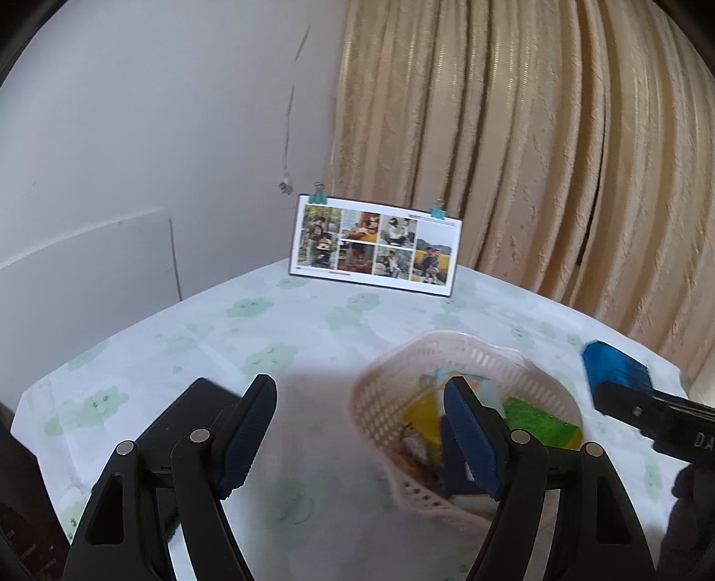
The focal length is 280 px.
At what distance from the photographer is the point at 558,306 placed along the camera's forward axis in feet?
1.522

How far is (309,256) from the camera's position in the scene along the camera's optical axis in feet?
1.559

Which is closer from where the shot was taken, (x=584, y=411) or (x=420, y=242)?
(x=584, y=411)

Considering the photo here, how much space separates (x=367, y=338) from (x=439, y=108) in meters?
0.871

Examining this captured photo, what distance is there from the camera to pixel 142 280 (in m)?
0.633

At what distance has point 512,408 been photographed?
0.604 ft

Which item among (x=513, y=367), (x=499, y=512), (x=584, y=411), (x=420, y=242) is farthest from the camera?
(x=420, y=242)

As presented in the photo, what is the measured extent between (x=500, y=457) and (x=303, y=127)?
1.157m

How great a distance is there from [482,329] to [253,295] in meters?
0.353

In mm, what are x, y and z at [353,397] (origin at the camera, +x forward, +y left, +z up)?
(167, 3, -67)

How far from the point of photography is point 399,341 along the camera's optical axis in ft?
1.143

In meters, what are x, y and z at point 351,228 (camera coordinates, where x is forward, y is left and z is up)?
(0.469, 0.010, 0.105)

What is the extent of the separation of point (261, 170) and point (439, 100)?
66.8 cm

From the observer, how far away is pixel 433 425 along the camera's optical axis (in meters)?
0.192

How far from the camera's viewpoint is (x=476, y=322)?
0.418m

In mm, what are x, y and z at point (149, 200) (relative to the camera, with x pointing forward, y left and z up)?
(586, 568, 256)

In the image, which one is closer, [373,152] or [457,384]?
[457,384]

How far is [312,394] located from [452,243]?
0.356 meters

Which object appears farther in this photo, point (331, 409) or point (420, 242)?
point (420, 242)

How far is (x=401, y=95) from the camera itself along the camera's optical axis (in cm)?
87.7

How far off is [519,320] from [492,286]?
98 millimetres

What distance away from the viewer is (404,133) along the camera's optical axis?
888 mm

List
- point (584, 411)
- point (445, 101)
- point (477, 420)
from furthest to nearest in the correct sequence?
1. point (445, 101)
2. point (584, 411)
3. point (477, 420)
